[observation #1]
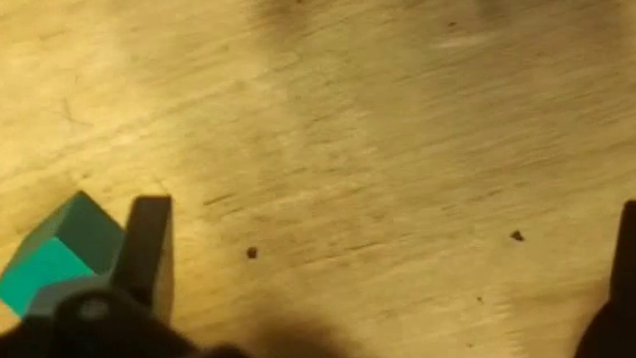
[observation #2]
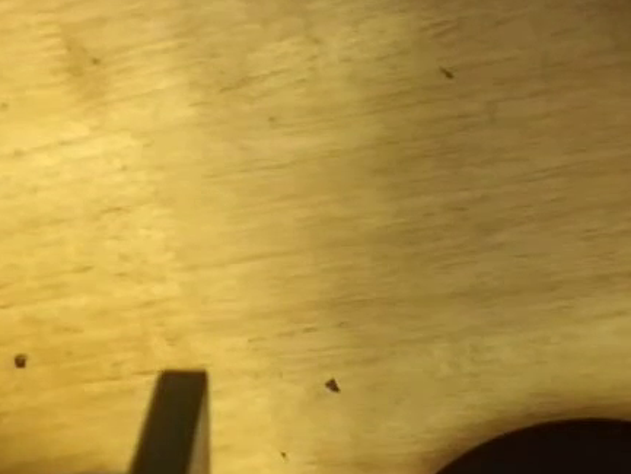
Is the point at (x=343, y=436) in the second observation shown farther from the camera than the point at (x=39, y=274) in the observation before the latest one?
yes
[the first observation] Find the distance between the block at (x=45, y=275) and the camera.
26.7 centimeters
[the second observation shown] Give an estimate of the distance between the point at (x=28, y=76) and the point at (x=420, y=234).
11.2 centimeters
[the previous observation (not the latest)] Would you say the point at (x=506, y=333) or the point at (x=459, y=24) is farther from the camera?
the point at (x=506, y=333)
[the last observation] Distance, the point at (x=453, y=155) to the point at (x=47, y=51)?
11.0 centimeters
